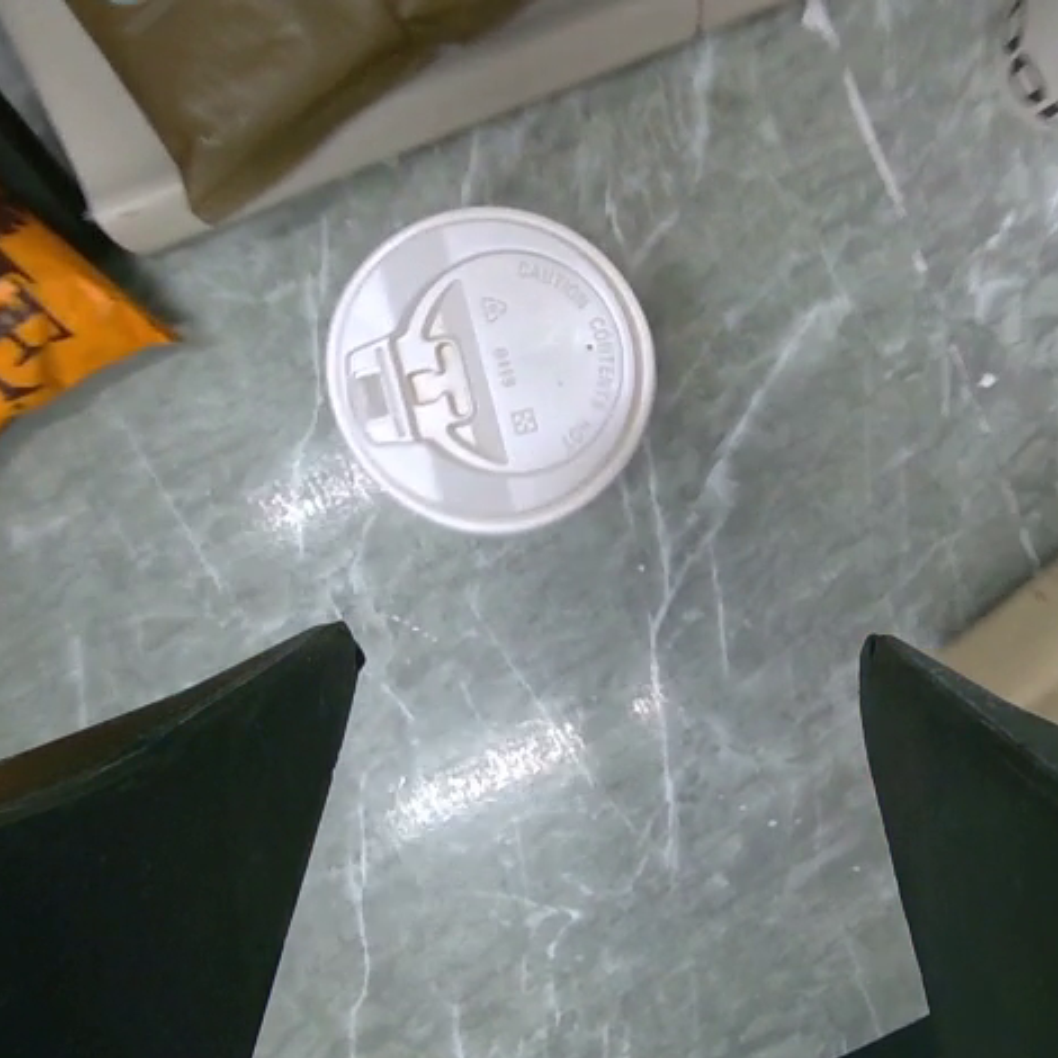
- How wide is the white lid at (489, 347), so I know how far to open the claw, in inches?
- I'd say 3.4 inches.
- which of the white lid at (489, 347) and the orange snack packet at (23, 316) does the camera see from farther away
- The orange snack packet.
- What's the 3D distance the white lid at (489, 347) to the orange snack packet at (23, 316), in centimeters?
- Straight line: 17.5 centimeters.
